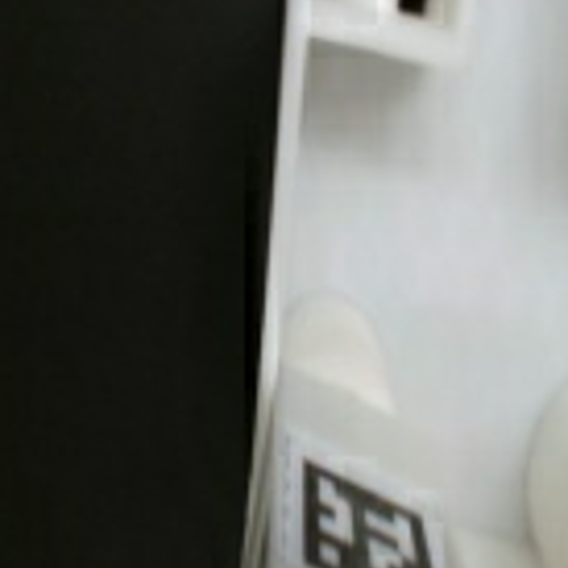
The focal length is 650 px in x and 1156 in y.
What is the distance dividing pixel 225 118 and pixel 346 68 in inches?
1.13

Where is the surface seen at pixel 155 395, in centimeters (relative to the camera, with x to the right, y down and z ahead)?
(-3.3, 1.6, 16.5)

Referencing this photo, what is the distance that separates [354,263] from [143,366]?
55 mm

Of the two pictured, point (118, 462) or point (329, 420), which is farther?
point (118, 462)

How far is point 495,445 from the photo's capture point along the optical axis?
161 millimetres

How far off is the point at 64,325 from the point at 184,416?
1.27 inches

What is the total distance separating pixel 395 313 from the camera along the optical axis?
157 mm

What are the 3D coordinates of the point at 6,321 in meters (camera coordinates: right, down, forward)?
(-0.069, 0.005, 0.163)

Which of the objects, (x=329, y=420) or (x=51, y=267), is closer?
(x=329, y=420)

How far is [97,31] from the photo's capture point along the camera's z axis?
5.99 inches

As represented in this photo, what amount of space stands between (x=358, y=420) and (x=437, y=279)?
4.6cm

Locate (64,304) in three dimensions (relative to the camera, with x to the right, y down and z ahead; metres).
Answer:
(-0.054, 0.003, 0.162)

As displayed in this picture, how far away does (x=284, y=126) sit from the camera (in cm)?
12.4

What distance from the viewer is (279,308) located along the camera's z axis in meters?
0.130

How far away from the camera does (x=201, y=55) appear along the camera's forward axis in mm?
153

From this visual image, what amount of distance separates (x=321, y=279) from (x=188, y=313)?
1.31 inches

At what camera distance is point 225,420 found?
166mm

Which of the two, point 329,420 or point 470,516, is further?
point 470,516

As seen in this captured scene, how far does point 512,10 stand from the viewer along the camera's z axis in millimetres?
146

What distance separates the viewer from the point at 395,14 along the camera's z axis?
13.1 cm

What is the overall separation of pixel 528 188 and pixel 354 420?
6.1 centimetres
